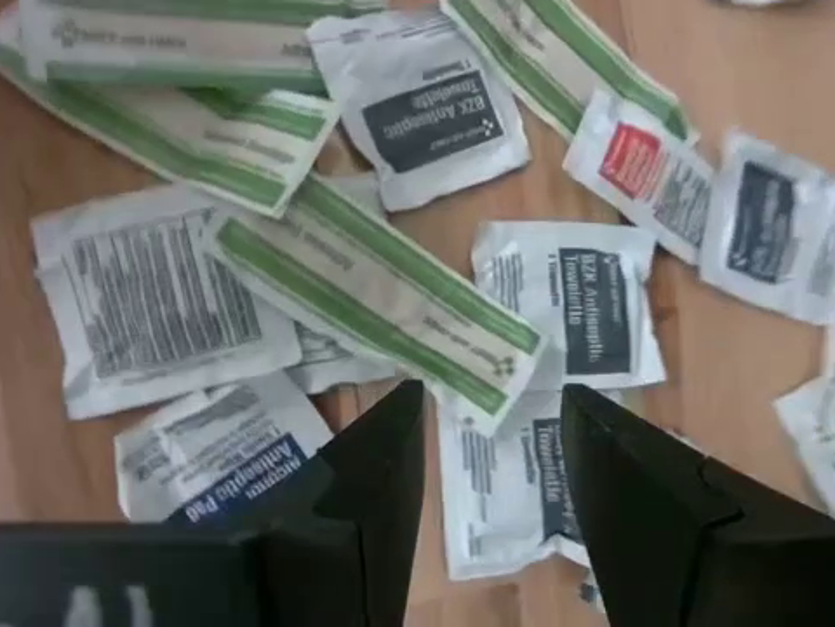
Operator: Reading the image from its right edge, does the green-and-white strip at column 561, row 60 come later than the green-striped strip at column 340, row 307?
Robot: no
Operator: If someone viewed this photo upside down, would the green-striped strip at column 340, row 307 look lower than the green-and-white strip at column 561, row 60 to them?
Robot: no
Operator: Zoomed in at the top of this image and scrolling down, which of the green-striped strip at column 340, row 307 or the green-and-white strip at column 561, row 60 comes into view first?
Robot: the green-and-white strip
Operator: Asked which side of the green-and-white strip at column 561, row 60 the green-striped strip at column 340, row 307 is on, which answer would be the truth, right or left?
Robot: left
